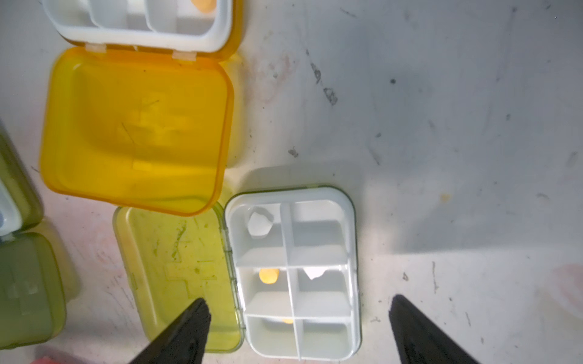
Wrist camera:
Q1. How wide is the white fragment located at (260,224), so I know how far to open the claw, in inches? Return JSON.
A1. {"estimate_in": 0.6}

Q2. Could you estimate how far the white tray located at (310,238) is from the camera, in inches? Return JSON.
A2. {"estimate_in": 4.8}

